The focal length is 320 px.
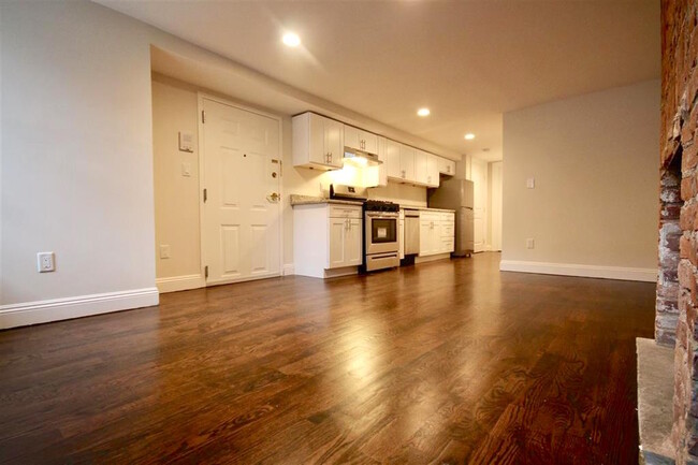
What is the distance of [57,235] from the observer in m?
2.05

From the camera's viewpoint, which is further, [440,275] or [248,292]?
[440,275]

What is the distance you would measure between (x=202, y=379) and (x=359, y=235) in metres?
3.10

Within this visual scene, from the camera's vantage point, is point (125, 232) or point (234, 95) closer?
point (125, 232)

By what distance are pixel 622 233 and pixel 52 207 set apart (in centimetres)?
522

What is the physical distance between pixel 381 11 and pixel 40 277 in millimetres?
2854

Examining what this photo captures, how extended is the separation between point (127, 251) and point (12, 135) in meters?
0.91

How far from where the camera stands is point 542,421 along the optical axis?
95 centimetres

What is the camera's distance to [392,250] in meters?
4.70

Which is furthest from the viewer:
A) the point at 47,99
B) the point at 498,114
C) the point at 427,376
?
the point at 498,114

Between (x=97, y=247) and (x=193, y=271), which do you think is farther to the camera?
(x=193, y=271)

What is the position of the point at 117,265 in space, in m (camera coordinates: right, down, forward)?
(-1.64, 0.24, 2.29)

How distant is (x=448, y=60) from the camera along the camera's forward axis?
2984 millimetres

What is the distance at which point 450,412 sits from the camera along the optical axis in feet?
3.27

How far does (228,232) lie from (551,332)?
300 centimetres

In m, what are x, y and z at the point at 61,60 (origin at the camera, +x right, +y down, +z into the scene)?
(-1.85, -1.11, 2.08)

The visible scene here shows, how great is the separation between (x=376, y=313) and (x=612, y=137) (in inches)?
142

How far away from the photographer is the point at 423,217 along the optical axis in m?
5.54

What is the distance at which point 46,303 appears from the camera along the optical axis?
201 cm

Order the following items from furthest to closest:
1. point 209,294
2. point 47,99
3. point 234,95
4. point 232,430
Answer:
point 234,95, point 209,294, point 47,99, point 232,430

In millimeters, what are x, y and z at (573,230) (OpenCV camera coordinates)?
(2735, -26, 3916)

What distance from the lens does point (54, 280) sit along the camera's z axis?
204 centimetres

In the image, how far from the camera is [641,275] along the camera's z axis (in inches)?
138
